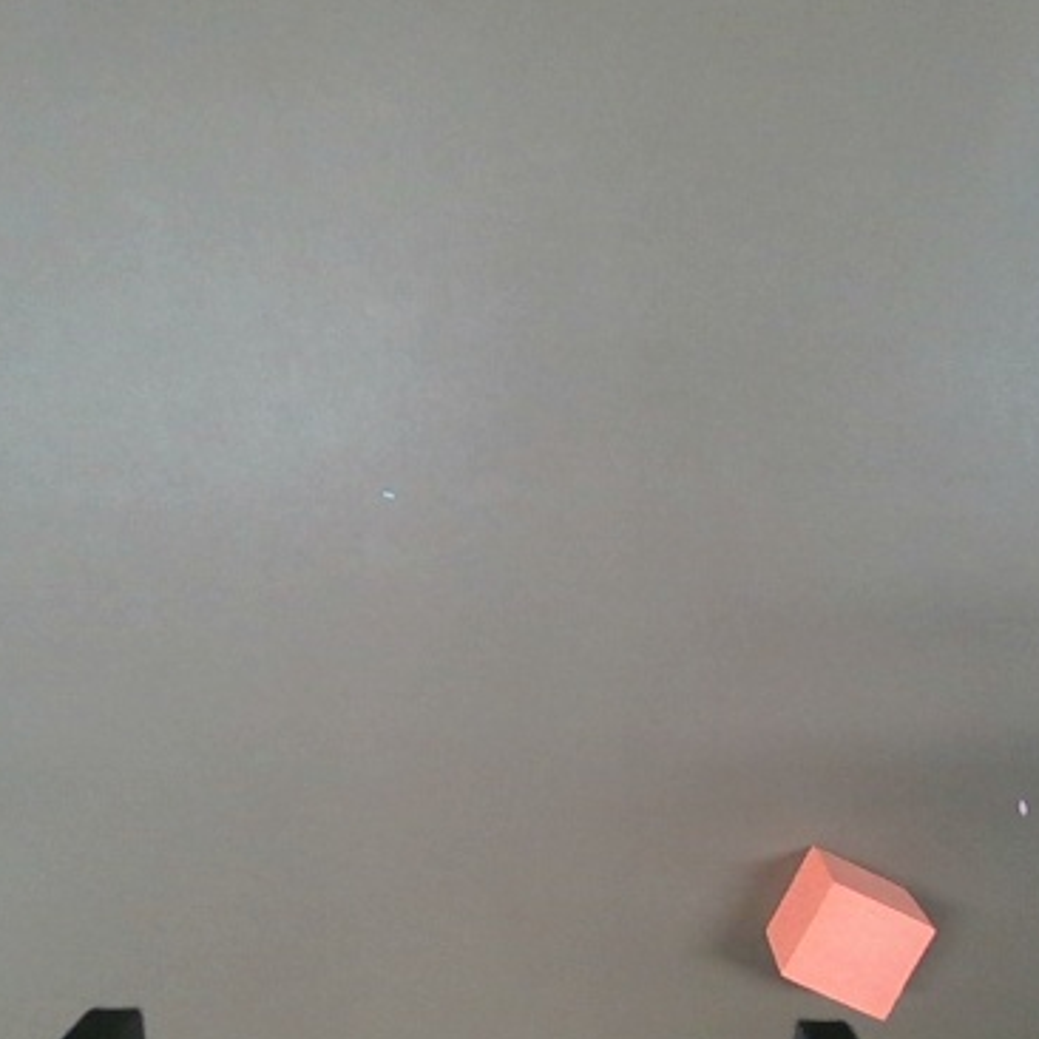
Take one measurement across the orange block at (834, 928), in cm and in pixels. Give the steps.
Actual size ≈ 7.8 cm
Edges: (780, 901), (912, 967)
Size in pixels = √((912 − 780)² + (967 − 901)²) = 148 px
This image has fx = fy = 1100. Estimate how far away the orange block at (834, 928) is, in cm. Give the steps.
Depth = focal length × actual size / size in pixels = 1100 × 7.8 / 148 = 58.0 cm
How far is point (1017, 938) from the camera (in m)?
0.638
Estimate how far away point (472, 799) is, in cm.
64.2
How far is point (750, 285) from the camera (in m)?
0.586
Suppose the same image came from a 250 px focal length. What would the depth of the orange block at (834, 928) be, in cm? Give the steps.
Depth = focal length × actual size / size in pixels = 250 × 7.8 / 148 = 13.2 cm
